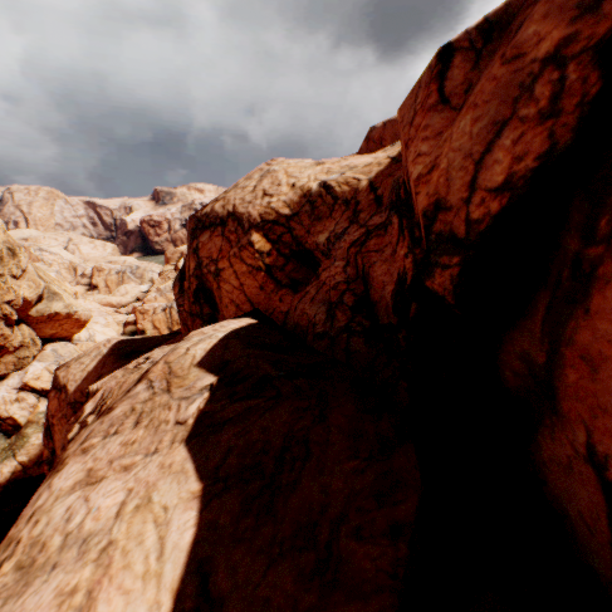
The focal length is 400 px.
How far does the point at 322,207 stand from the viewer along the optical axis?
14.8 metres

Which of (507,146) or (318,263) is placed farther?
(318,263)

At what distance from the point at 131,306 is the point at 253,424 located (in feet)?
200

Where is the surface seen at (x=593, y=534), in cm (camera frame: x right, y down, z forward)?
(473, 376, 620)

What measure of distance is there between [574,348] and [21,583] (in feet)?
33.8

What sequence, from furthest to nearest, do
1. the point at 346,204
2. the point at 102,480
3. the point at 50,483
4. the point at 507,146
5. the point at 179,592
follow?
1. the point at 346,204
2. the point at 50,483
3. the point at 102,480
4. the point at 507,146
5. the point at 179,592

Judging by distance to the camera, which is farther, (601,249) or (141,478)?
(141,478)

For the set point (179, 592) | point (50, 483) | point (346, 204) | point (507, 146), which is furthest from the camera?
point (346, 204)

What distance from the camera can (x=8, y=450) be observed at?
37.0m

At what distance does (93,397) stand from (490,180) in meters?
13.7

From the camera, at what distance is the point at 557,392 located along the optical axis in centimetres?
720

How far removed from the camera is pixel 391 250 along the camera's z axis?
38.1ft

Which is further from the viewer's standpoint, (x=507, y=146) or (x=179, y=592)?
(x=507, y=146)

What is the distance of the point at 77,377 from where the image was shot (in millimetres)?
24061

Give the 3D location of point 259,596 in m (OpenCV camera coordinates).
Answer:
(-0.69, 4.36, 5.77)

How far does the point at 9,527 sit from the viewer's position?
29038mm

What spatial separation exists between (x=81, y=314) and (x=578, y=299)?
49753mm

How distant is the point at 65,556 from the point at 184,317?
14.0m

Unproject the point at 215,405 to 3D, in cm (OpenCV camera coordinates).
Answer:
(-211, 236, 939)

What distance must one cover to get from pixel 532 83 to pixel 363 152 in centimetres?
2271

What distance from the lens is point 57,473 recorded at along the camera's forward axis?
9623mm

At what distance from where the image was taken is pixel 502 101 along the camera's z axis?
715 centimetres

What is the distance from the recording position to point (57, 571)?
21.9 feet
